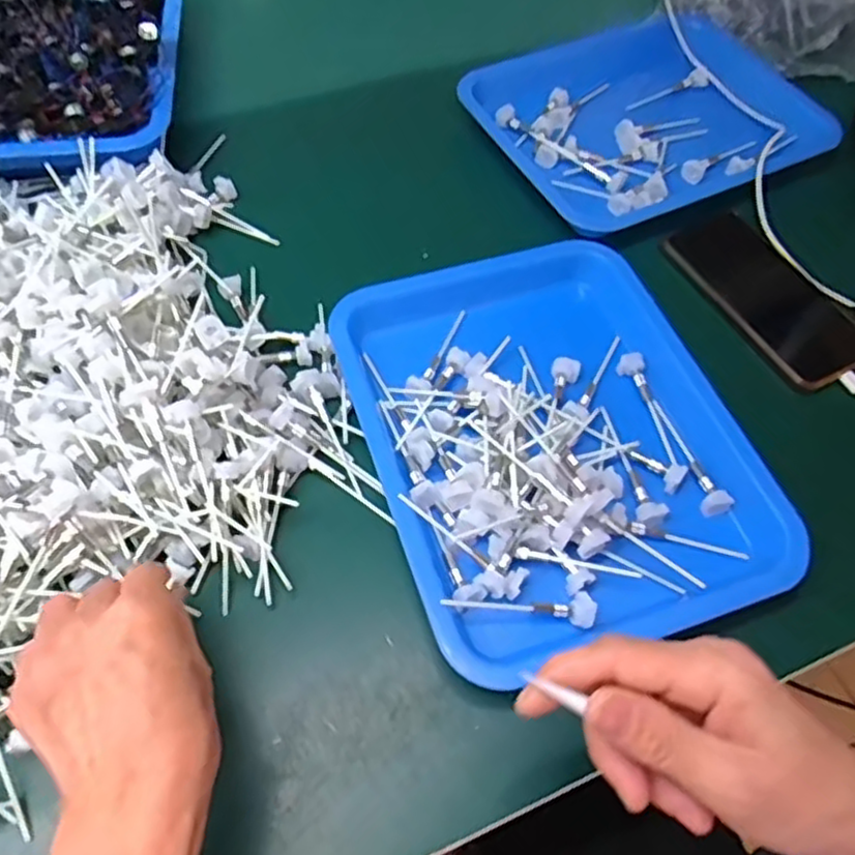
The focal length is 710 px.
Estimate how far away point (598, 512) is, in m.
0.436
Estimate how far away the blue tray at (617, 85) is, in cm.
63.7
